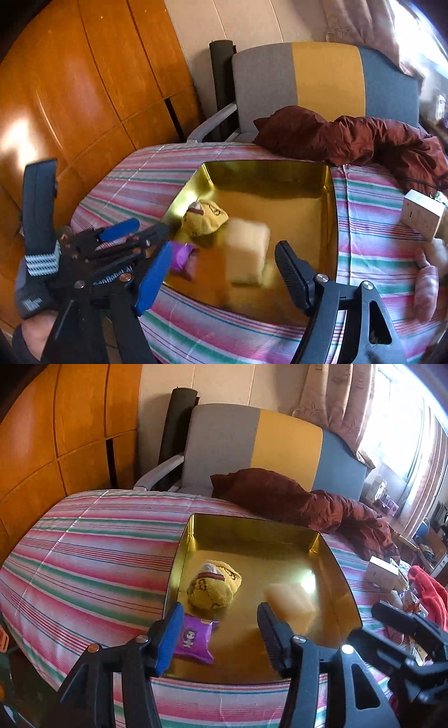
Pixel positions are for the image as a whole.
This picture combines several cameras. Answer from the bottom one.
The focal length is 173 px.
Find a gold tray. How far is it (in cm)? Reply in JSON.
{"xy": [330, 557], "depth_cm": 28.6}
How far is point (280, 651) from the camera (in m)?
0.072
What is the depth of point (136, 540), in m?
0.321
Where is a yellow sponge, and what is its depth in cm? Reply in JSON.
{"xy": [291, 597], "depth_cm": 17.5}
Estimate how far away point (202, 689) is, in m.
0.161
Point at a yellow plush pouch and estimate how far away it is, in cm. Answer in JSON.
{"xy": [214, 585], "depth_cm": 21.9}
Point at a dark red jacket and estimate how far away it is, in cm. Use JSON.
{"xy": [308, 501], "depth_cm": 34.6}
